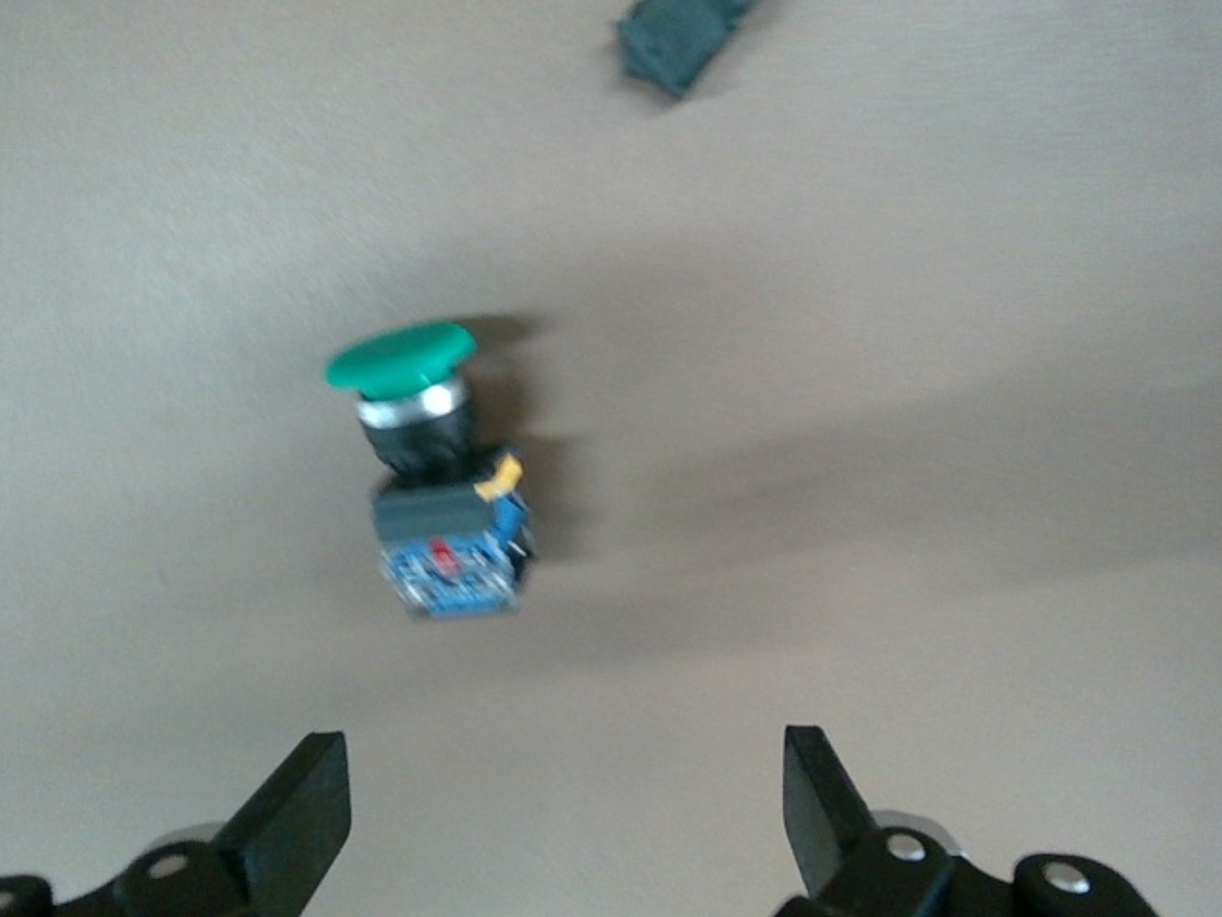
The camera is 7.8 inches above the table.
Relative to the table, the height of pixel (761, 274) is 0.0 inches.
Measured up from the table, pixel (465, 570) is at 1.1 inches.
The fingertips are 2.9 inches off the table.
